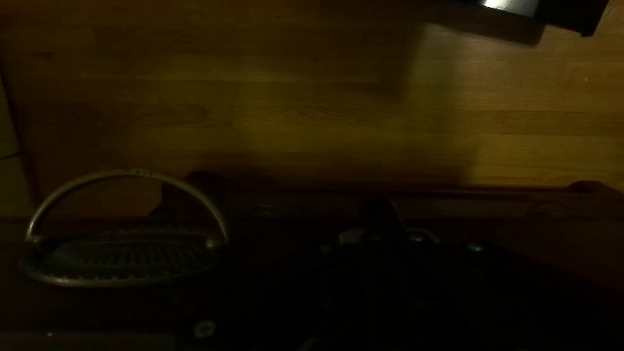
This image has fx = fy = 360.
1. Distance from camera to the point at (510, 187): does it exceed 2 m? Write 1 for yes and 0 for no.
0
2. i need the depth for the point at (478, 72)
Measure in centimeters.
~81.6 cm
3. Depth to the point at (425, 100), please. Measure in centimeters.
~84.0 cm
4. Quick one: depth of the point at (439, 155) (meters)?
~0.891 m
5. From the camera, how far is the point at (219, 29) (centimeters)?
~79.8 cm
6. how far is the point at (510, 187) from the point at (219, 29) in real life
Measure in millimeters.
~808 mm
